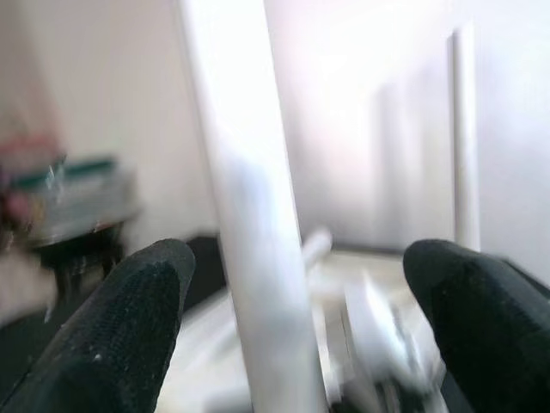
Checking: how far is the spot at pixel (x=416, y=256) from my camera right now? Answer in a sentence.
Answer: Seen from the camera, the spot at pixel (x=416, y=256) lies at a depth of 95 millimetres.
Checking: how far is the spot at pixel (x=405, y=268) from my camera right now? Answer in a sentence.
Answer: Seen from the camera, the spot at pixel (x=405, y=268) lies at a depth of 101 millimetres.
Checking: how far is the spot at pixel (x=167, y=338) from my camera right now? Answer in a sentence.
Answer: Seen from the camera, the spot at pixel (x=167, y=338) lies at a depth of 79 millimetres.
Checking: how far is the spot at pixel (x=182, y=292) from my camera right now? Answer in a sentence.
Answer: Seen from the camera, the spot at pixel (x=182, y=292) lies at a depth of 91 millimetres.
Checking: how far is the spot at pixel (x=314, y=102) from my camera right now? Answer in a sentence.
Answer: Seen from the camera, the spot at pixel (x=314, y=102) lies at a depth of 793 millimetres.
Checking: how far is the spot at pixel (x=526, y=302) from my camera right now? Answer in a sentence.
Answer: Seen from the camera, the spot at pixel (x=526, y=302) lies at a depth of 62 millimetres.
